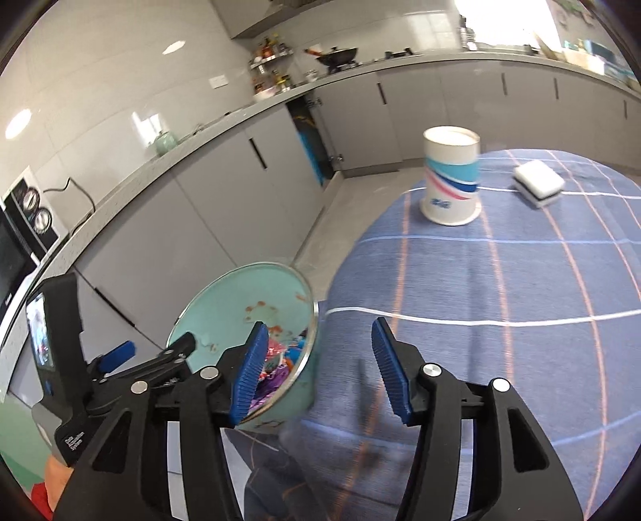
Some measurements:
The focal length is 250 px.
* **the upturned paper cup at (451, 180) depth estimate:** 7.6 in
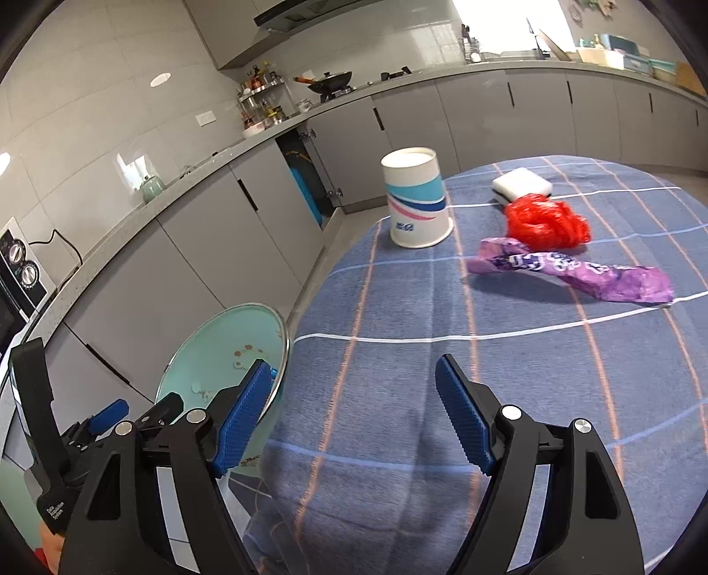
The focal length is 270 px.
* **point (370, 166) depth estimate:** 62.5 in
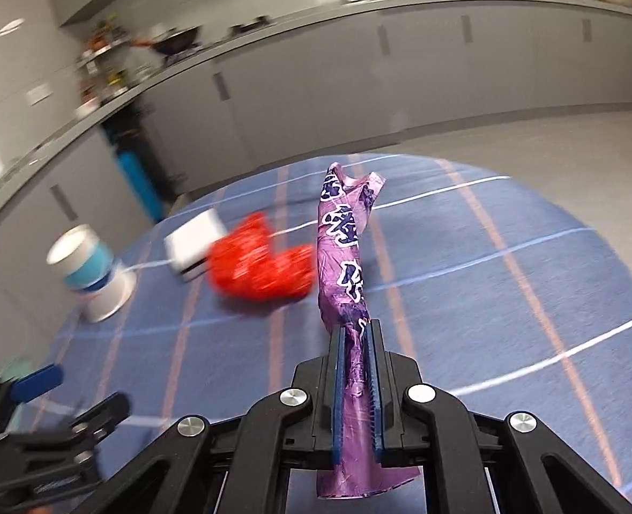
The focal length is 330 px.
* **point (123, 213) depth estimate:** 48.6 in
